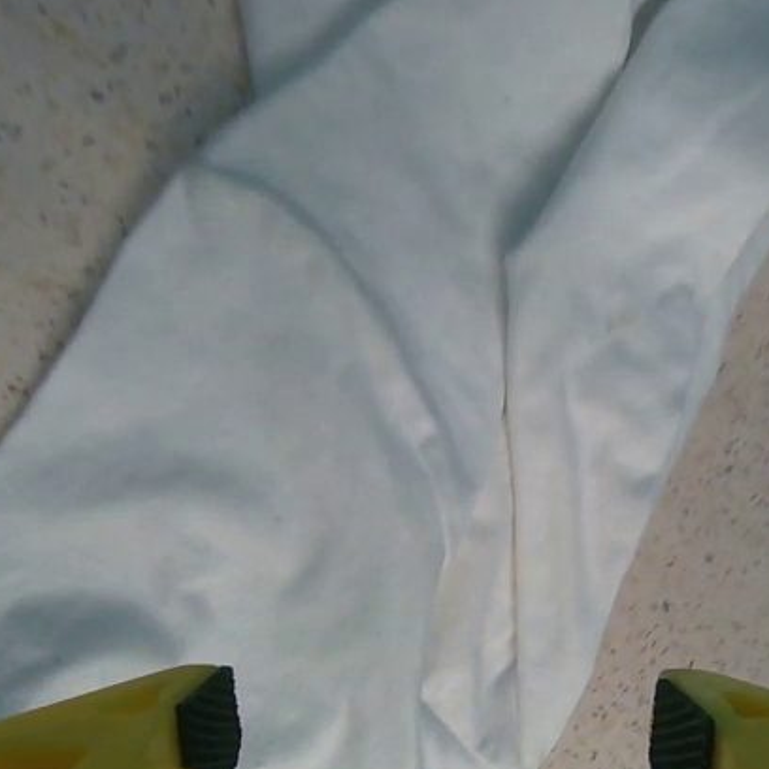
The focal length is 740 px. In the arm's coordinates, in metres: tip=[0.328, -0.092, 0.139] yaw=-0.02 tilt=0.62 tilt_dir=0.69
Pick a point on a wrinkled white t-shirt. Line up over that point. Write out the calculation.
Wrinkled white t-shirt: at (392, 362)
Where the gripper would land: (231, 526)
Error right in the image: about 0.047 m
Error up in the image: about 0.045 m
Image right, in the arm's axes = (cos(yaw), sin(yaw)) = (cos(-0.02), sin(-0.02)) = (1.000, -0.020)
Image up, in the arm's axes = (-sin(yaw), cos(yaw)) = (0.020, 1.000)
Move = error right * image right + error up * image up = 0.047 * (1.000, -0.020) + 0.045 * (0.020, 1.000) = (0.048, 0.044) m
New position = tip + move = (0.328, -0.092) + (0.048, 0.044) = (0.376, -0.048) m
Distance to move = sqrt(0.048^2 + 0.044^2) = 0.065 m
Lined up before the move (within 0.02 m)? 0.065 >= 0.02, so no
